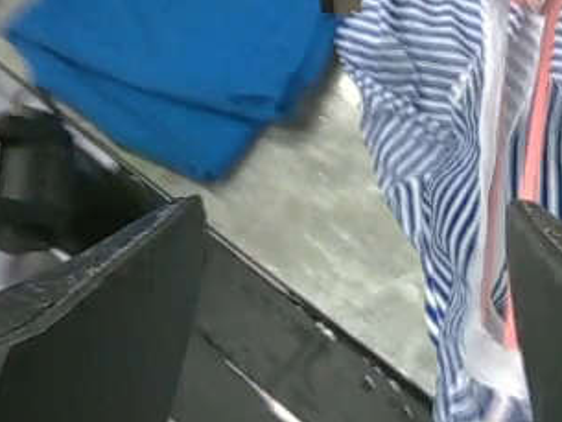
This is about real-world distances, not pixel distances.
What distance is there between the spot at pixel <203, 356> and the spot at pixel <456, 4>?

0.320 m

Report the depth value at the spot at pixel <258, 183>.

0.572 m

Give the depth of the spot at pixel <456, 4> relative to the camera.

0.520 m

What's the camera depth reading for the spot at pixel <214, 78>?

0.565 m

